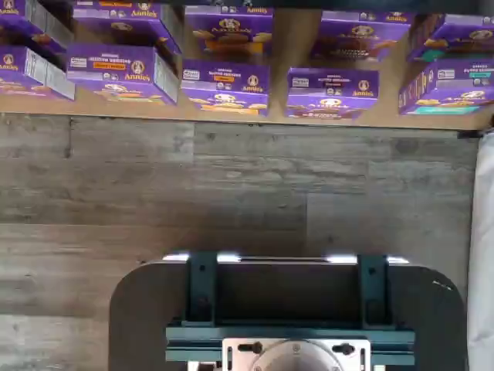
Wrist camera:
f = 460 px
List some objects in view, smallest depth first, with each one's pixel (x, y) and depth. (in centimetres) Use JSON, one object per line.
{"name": "purple snack box", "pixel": [446, 86], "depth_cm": 72.3}
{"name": "purple snack box", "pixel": [330, 93], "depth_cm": 72.5}
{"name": "purple snack box", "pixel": [211, 86], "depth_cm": 72.8}
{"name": "purple snack box", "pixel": [116, 73], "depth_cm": 73.0}
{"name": "purple snack box", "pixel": [22, 72], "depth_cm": 73.3}
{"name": "purple snack box", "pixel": [159, 23], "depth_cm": 75.1}
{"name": "purple snack box", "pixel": [438, 35], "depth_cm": 77.1}
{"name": "purple snack box", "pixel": [353, 35], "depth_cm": 77.9}
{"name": "purple snack box", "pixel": [221, 29], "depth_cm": 79.2}

